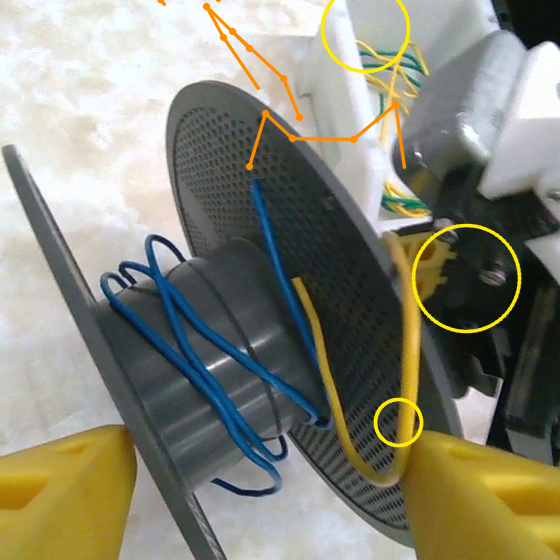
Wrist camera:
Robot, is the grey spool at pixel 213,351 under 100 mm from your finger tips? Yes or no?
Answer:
yes
